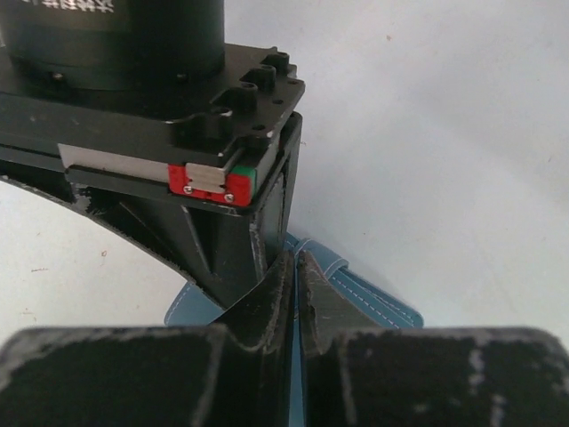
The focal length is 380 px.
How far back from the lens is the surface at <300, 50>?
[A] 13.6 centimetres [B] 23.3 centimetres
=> [B] 23.3 centimetres
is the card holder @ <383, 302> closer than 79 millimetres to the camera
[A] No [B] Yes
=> [A] No
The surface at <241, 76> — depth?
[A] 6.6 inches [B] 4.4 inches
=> [B] 4.4 inches
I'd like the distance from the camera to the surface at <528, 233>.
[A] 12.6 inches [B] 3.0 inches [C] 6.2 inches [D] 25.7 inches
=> [C] 6.2 inches
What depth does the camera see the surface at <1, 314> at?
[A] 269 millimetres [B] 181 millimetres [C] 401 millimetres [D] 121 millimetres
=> [A] 269 millimetres
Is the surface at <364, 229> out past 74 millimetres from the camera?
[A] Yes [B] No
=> [A] Yes
